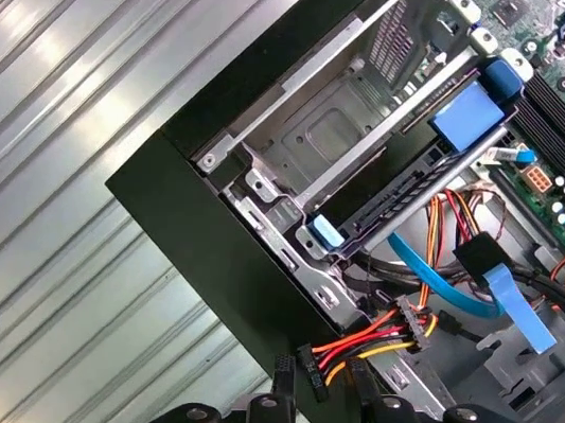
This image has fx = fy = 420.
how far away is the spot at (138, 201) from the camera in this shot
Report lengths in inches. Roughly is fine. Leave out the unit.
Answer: 7
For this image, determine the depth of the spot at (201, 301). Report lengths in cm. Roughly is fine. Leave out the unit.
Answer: 37
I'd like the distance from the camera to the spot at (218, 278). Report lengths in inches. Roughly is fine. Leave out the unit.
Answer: 7
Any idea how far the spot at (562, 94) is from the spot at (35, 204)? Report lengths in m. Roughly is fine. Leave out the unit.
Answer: 0.46
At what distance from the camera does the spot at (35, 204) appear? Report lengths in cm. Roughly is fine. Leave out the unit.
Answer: 38
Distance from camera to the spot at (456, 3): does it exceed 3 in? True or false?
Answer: true
